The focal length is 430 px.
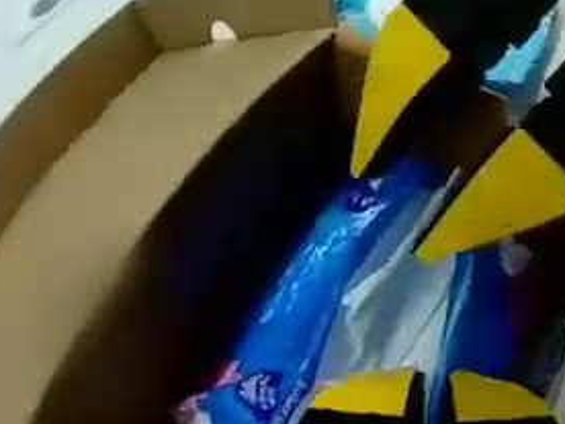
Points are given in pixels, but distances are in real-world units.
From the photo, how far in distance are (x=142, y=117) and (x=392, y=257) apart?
117 mm

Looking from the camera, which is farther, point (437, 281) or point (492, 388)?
point (437, 281)

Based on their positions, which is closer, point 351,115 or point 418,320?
point 418,320

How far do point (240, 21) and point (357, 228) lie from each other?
0.337 feet

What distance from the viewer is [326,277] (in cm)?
13.0

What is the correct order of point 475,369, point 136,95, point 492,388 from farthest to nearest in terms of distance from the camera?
1. point 136,95
2. point 475,369
3. point 492,388

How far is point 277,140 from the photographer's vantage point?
13.7cm

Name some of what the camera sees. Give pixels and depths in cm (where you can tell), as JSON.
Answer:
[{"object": "blue soft pack", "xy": [322, 304], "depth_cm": 12.5}, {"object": "cardboard lid", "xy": [25, 252]}]

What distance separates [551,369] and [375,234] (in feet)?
0.235

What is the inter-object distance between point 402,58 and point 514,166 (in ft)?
0.123

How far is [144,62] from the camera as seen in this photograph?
0.786ft

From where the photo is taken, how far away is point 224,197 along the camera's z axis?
128 mm

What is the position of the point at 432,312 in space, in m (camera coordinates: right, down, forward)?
(0.042, 0.030, 0.118)

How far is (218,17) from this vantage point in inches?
7.22

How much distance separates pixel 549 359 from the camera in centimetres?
11.5

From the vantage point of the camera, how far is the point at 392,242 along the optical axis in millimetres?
131

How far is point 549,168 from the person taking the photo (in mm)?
71

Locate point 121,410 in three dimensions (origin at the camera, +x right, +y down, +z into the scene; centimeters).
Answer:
(-5.6, 6.1, 12.2)
